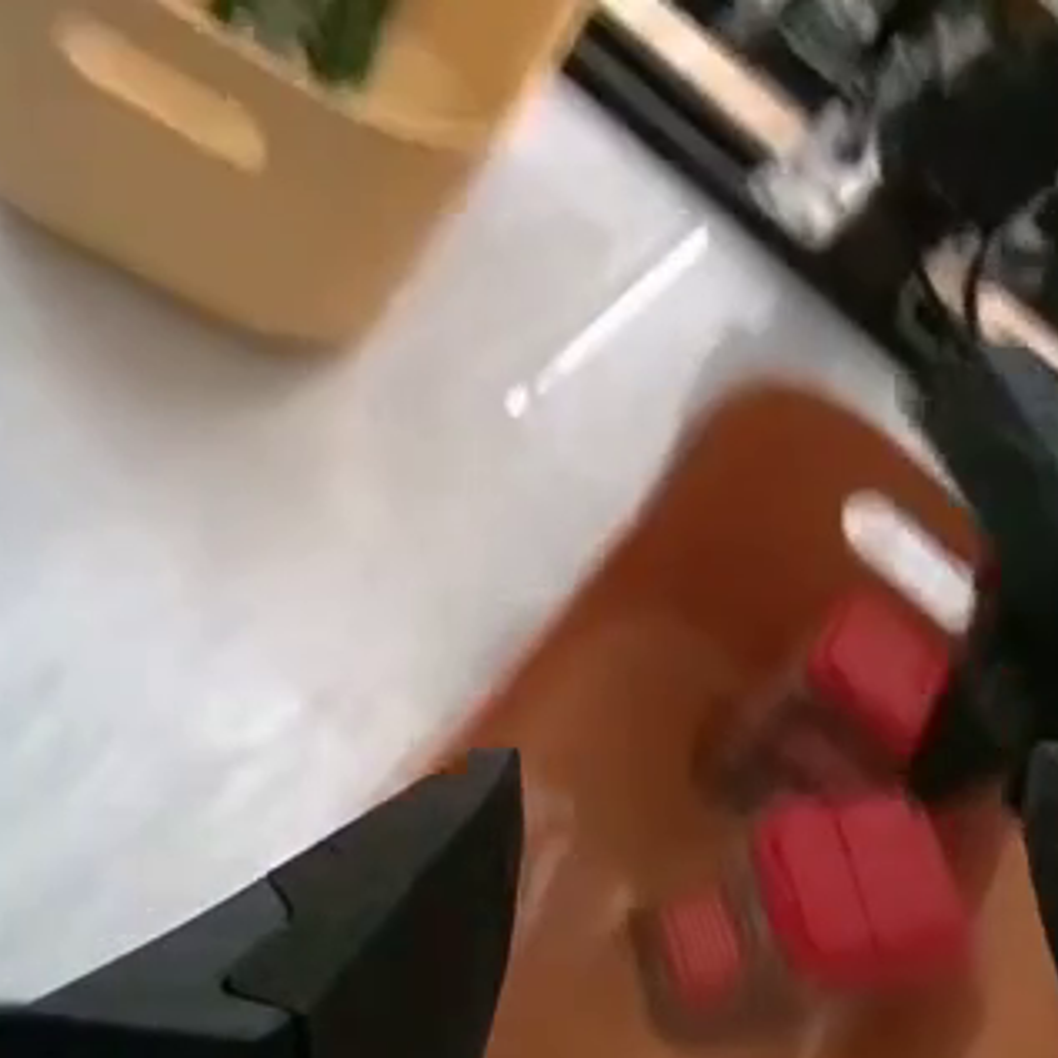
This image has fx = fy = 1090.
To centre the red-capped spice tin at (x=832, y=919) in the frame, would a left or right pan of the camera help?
right
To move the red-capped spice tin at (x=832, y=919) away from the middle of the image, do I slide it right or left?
right
